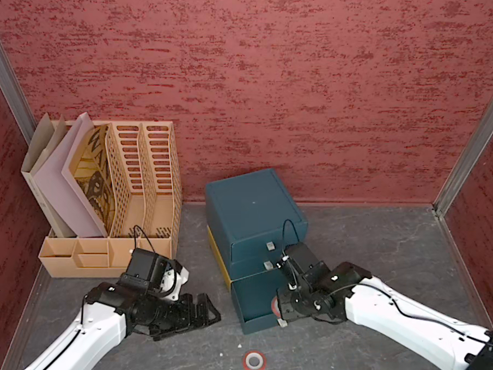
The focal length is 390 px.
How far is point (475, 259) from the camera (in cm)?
111.6
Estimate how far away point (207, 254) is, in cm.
111.3
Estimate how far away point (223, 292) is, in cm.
103.3
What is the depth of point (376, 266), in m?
1.097
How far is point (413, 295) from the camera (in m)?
1.039
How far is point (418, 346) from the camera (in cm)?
51.7
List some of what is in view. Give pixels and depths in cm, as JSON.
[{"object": "beige plastic file organizer", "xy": [138, 211], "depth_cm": 119.5}, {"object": "beige folder", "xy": [56, 228], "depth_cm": 101.0}, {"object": "pink folder", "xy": [72, 218], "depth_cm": 100.7}]
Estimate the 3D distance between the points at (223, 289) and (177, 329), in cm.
31.8
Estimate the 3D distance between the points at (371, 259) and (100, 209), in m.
0.753
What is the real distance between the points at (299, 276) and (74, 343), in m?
0.366
